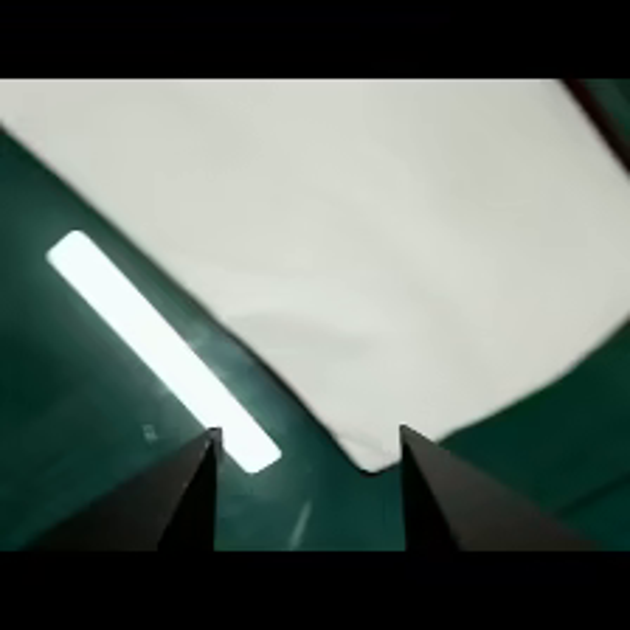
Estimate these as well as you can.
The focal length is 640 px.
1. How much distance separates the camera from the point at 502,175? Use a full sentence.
The point at 502,175 has a depth from the camera of 34.2 cm.
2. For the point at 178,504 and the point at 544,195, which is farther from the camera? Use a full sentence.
Of the point at 178,504 and the point at 544,195, the one sitting further away is the point at 544,195.
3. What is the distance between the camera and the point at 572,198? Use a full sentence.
The point at 572,198 appears at a camera distance of 34.3 cm.
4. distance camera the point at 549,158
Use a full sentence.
Measured from the camera, the point at 549,158 is 33.8 cm away.
